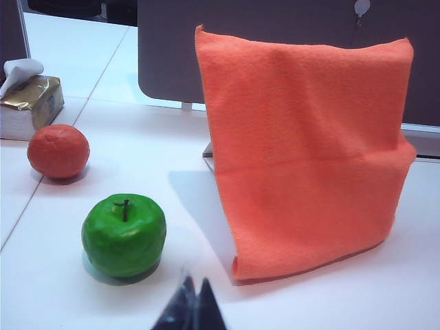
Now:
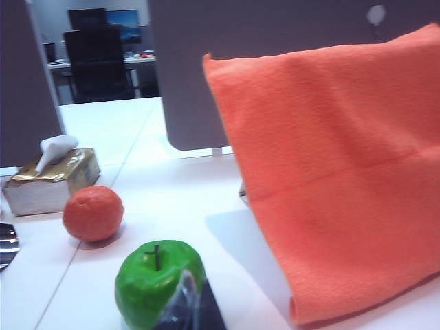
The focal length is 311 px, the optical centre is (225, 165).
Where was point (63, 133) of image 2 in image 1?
[28, 55]
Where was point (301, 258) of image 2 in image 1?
[249, 228]
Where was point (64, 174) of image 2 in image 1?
[28, 104]
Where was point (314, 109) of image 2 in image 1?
[288, 102]
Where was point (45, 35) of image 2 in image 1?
out of view
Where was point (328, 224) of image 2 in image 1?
[277, 202]
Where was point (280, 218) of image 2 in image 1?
[238, 191]
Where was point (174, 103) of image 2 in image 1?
[152, 48]
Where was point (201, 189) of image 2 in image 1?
[167, 142]
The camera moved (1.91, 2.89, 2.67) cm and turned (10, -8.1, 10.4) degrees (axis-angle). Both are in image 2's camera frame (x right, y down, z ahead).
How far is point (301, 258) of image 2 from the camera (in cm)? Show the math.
In image 1: (249, 228)
Lens distortion: small
Corrected for the turn = (249, 228) rotated by (-10, 8.1, -10.4) degrees = (314, 279)
Parallax in y = 279 − 258 = 21 px
Pixels from centre = 279 − 165 = 114 px
Depth = (focal length × move down − pixels from centre × move ahead) / parallax = (311 × 2.89 − 114 × 2.67) / 21 = (898.79 − 304.38) / 21 = 594.41 / 21 = 28.3 cm
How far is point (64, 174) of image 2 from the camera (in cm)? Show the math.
In image 1: (28, 104)
Lens distortion: small
Corrected for the turn = (28, 104) rotated by (-10, 8.1, -10.4) degrees = (84, 191)
Parallax in x = 84 − 64 = 20 px
Pixels from centre = 84 − 225 = -141 px
Depth = (focal length × move right − pixels from centre × move ahead) / parallax = (311 × 1.91 − (-141) × 2.67) / 20 = (594.01 − (-376.47)) / 20 = 970.48 / 20 = 48.5 cm
